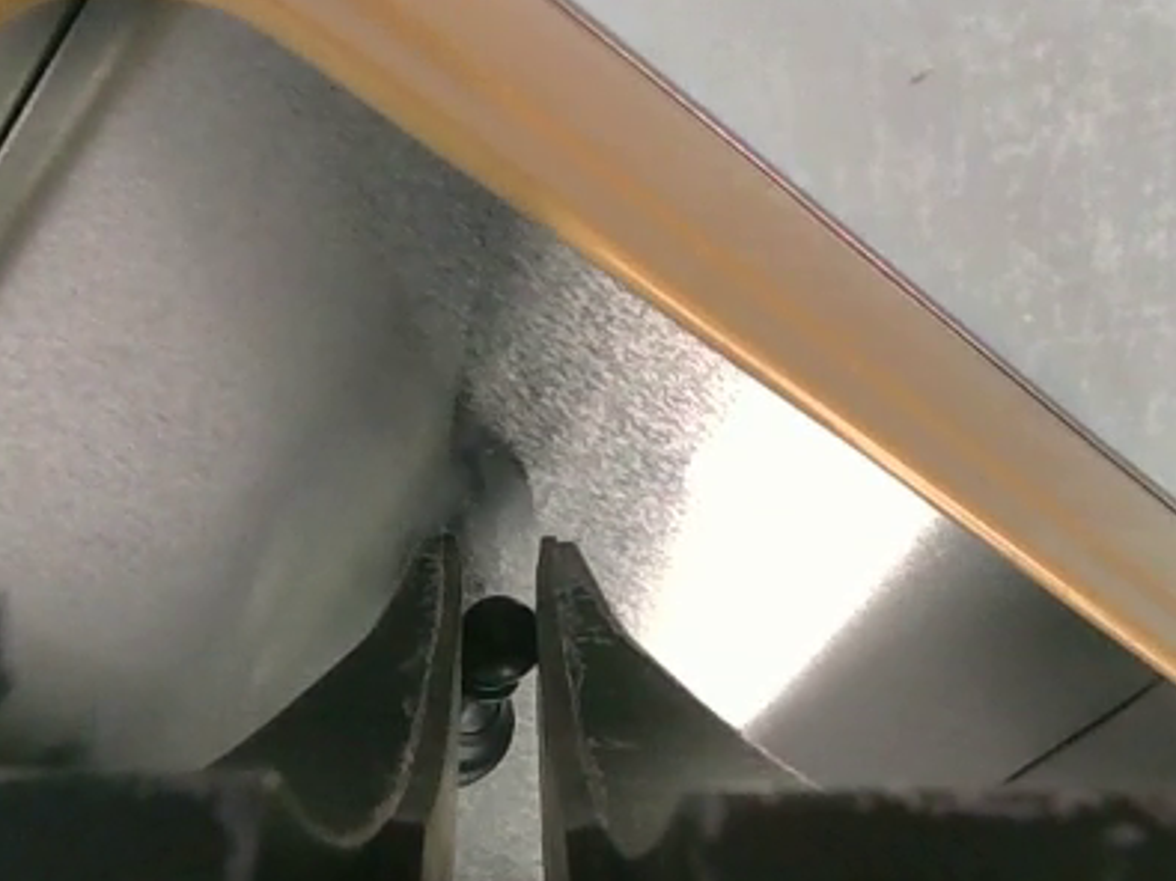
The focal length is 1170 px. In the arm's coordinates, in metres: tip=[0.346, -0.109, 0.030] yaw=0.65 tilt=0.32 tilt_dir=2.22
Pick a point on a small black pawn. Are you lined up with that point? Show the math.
Small black pawn: pixel (498, 644)
Spot straight below the gripper: (505, 476)
Error right in the image ≈ -0.001 m
Error up in the image ≈ -0.006 m
Image right, in the arm's axes = (cos(yaw), sin(yaw)) = (cos(0.65), sin(0.65)) = (0.796, 0.605)
Image up, in the arm's axes = (-sin(yaw), cos(yaw)) = (-0.605, 0.796)
Move = error right × image right + error up × image up = -0.001 × (0.796, 0.605) + (-0.006) × (-0.605, 0.796) = (0.003, -0.005) m
Target = tip + move = (0.346, -0.109) + (0.003, -0.005) = (0.349, -0.114) m
Distance to move = √(0.003² + (-0.005)²) = 0.006 m
Lined up (within 0.02 m)? 0.006 < 0.02, so yes
